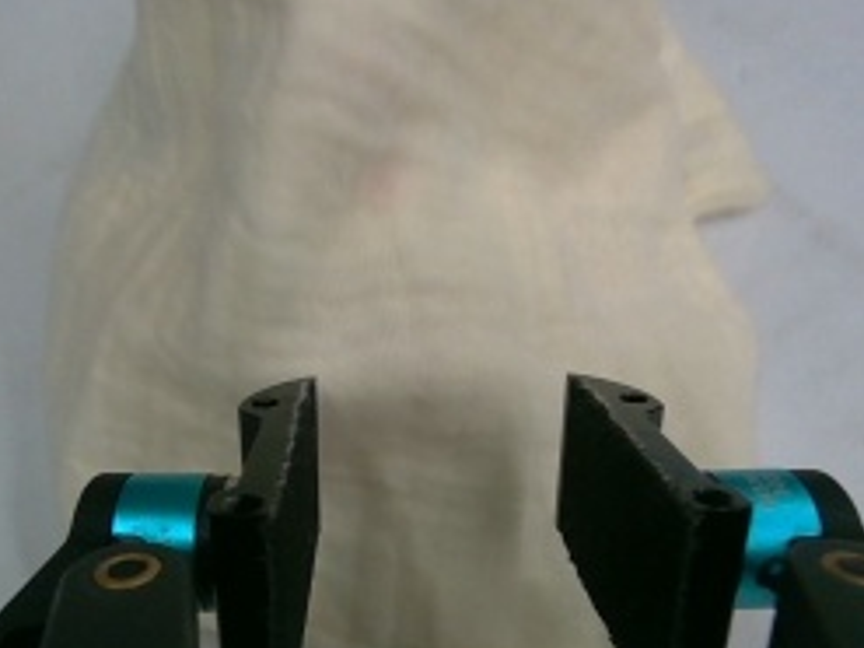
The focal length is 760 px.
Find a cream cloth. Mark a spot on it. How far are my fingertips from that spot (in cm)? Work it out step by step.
Where the fingertips would meet: pixel (422, 457), depth ≈ 11.2 cm
Cream cloth: pixel (484, 218), depth ≈ 16.1 cm
Forward = object depth − fingertip depth = 16.1 − 11.2 = 4.9 cm
Right of the fingertips ≈ 1.7 cm
Down from the fingertips ≈ -4.7 cm
Distance = √(forward² + right² + down²) = √(4.9² + 1.7² + (-4.7)²) = 7.0 cm
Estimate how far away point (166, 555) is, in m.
0.070
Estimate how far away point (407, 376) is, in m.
0.130
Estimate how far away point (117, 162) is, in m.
0.179
